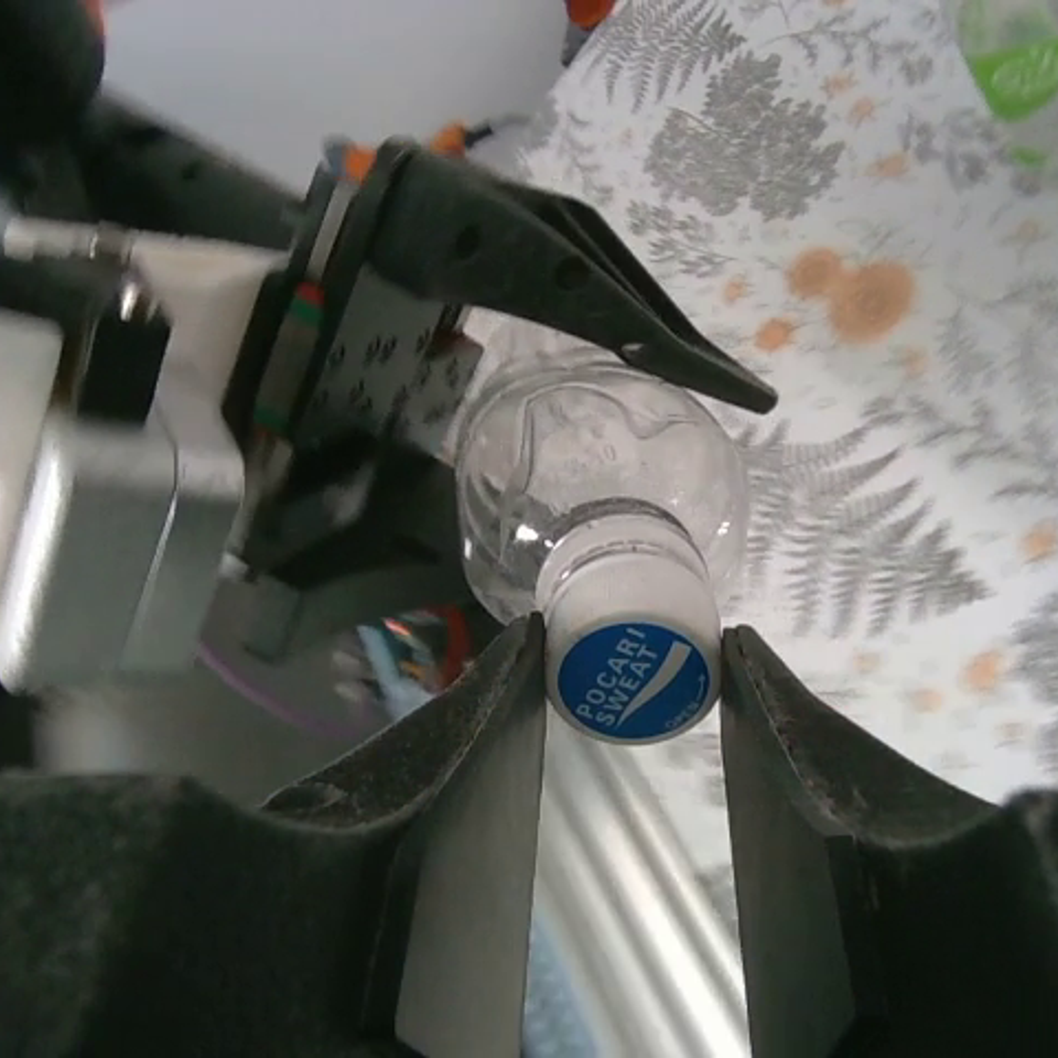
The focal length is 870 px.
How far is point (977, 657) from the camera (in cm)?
36.1
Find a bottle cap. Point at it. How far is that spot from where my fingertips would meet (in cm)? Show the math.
Where the fingertips would meet: pixel (635, 637), depth ≈ 14.9 cm
Bottle cap: pixel (624, 585), depth ≈ 14.0 cm
Forward = object depth - fingertip depth = 14.0 - 14.9 = -0.9 cm
Right of the fingertips ≈ -0.2 cm
Down from the fingertips ≈ -0.9 cm
Total distance = sqrt(forward^2 + right^2 + down^2) = sqrt((-0.9)^2 + (-0.2)^2 + (-0.9)^2) = 1.3 cm
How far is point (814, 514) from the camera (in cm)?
42.7
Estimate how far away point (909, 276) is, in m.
0.43
